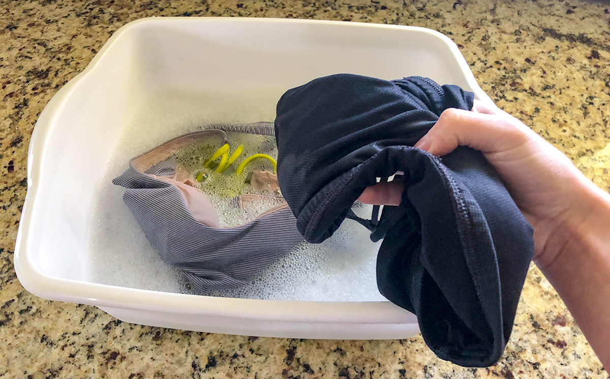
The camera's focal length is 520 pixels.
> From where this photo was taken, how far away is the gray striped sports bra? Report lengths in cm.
~38.5 centimetres
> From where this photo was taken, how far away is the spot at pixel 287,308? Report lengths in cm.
~28.2 centimetres
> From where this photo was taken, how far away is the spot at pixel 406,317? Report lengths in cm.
~28.0 centimetres
